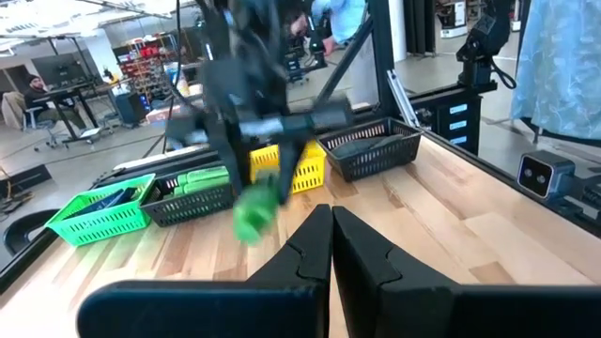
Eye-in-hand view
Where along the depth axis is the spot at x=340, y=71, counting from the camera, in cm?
Roughly 69 cm.
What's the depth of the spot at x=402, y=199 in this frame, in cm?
44 cm.
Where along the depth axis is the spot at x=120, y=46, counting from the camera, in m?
That's 4.29 m.
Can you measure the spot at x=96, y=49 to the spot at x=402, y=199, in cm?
approx 519 cm
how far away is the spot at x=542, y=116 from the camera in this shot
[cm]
I'd say 207 cm.
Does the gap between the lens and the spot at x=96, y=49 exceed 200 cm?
Yes.
